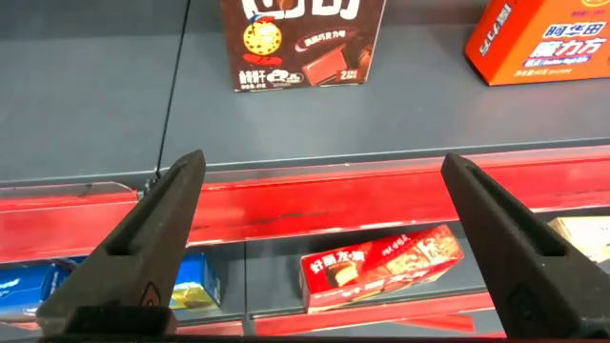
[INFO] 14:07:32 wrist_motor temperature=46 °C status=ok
Report the depth value at the blue box near (191, 280). 429 millimetres
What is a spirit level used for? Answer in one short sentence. A spirit level is used to check whether a surface is perfectly horizontal or vertical.
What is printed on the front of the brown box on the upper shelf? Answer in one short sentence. It has large white characters, a round yellow picture and a picture of chocolate pieces.
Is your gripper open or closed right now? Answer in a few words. It is open.
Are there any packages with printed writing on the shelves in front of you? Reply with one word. Yes
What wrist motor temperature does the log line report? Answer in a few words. 46 °C
